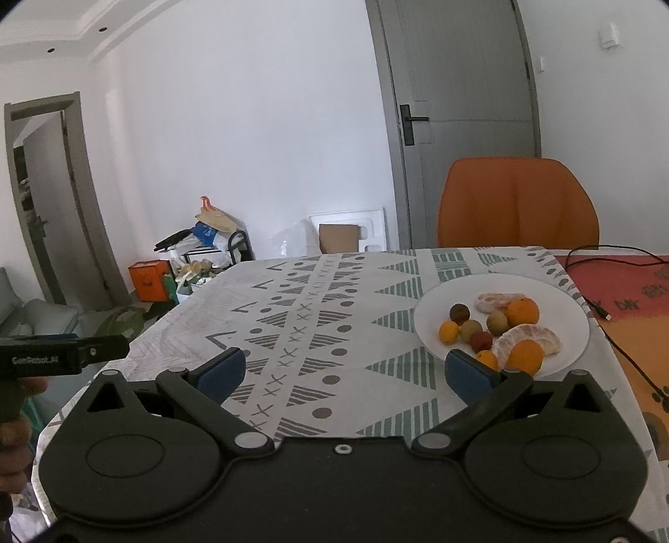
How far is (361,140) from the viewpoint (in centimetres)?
166.5

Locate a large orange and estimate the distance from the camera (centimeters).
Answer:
(522, 311), 31.9 centimeters

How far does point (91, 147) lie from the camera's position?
187.8cm

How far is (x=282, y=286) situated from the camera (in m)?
0.553

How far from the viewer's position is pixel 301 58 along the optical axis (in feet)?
4.945

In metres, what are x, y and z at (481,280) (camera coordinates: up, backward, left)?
(-0.004, -0.399, -0.188)

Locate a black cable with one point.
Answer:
(619,347)

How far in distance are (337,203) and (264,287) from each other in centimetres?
138.0

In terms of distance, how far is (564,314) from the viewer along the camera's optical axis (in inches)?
11.85

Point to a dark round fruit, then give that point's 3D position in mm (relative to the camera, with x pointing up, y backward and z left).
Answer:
[460, 313], at (-44, -358, -140)

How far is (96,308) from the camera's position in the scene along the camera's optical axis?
92.65 inches

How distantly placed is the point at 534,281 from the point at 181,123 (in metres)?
2.311

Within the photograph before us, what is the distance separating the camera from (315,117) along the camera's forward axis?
165.9 centimetres

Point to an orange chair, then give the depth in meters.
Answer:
[517, 205], 0.765 meters

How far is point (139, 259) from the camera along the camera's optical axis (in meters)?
2.430

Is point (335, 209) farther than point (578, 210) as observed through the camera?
Yes

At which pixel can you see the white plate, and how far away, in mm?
[569, 309], 299 mm

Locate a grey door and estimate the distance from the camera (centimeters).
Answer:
[460, 117], 147.5 centimeters

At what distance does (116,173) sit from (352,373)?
2.887 m

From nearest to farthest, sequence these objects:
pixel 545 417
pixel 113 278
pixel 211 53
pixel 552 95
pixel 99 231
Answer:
pixel 545 417
pixel 552 95
pixel 211 53
pixel 99 231
pixel 113 278

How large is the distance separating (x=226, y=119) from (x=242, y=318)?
70.97 inches

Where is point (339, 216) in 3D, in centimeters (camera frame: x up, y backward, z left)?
(37.0, -187.6, 2.9)

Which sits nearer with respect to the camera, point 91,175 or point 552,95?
point 552,95
